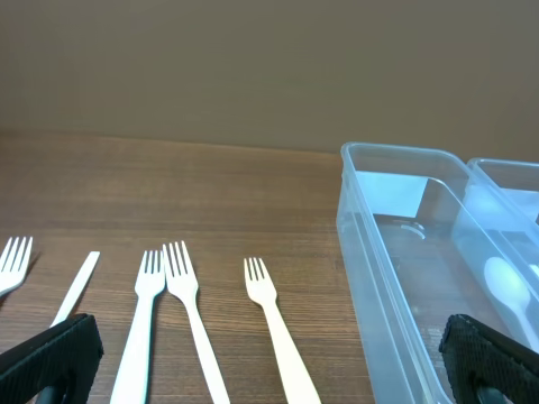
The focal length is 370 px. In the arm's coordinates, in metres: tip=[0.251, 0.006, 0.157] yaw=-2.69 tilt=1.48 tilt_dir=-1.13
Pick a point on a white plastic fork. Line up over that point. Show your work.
White plastic fork: pixel (6, 281)
Where the gripper would land: below the picture
Error right in the picture: about -0.224 m
Error up in the picture: about 0.174 m
Picture right, in the arm's axes = (cos(yaw), sin(yaw)) = (cos(-2.69), sin(-2.69)) = (-0.900, -0.436)
Picture up, in the arm's axes = (-sin(yaw), cos(yaw)) = (0.436, -0.900)
Move = error right * picture right + error up * picture up = -0.224 * (-0.900, -0.436) + 0.174 * (0.436, -0.900) = (0.277, -0.059) m
Goal = tip + move = (0.251, 0.006) + (0.277, -0.059) = (0.528, -0.053) m
Distance to move = sqrt(0.277^2 + (-0.059)^2) = 0.283 m
Lined up before moving (within 0.02 m)? 0.283 >= 0.02, so no
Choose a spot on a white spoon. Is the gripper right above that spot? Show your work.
White spoon: pixel (506, 286)
Where the gripper would land: below the picture
Error right in the picture: about 0.230 m
Error up in the picture: about 0.182 m
Picture right, in the arm's axes = (cos(yaw), sin(yaw)) = (cos(-2.69), sin(-2.69)) = (-0.900, -0.436)
Picture up, in the arm's axes = (-sin(yaw), cos(yaw)) = (0.436, -0.900)
Move = error right * picture right + error up * picture up = 0.230 * (-0.900, -0.436) + 0.182 * (0.436, -0.900) = (-0.128, -0.264) m
Goal = tip + move = (0.251, 0.006) + (-0.128, -0.264) = (0.123, -0.258) m
Distance to move = sqrt((-0.128)^2 + (-0.264)^2) = 0.293 m
Lined up (within 0.02 m)? 0.293 >= 0.02, so no
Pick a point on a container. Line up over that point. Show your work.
Container: pixel (425, 219)
Where the gripper would land: below the picture
Error right in the picture: about 0.200 m
Error up in the picture: about 0.307 m
Picture right, in the arm's axes = (cos(yaw), sin(yaw)) = (cos(-2.69), sin(-2.69)) = (-0.900, -0.436)
Picture up, in the arm's axes = (-sin(yaw), cos(yaw)) = (0.436, -0.900)
Move = error right * picture right + error up * picture up = 0.200 * (-0.900, -0.436) + 0.307 * (0.436, -0.900) = (-0.046, -0.363) m
Goal = tip + move = (0.251, 0.006) + (-0.046, -0.363) = (0.205, -0.357) m
Distance to move = sqrt((-0.046)^2 + (-0.363)^2) = 0.366 m
Lined up before moving (within 0.02 m)? 0.366 >= 0.02, so no
